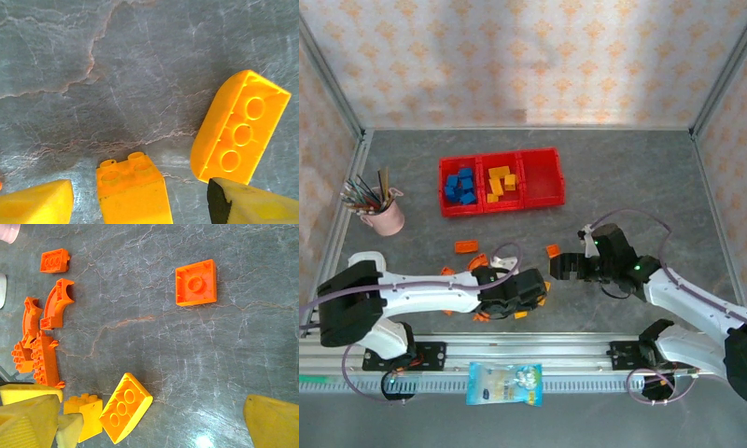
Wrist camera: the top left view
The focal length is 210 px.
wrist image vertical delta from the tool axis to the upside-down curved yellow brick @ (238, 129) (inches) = up: 0.4
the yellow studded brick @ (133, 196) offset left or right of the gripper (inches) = left: 0.1
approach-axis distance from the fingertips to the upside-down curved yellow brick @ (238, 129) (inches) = 1.3
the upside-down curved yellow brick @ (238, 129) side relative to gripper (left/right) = right
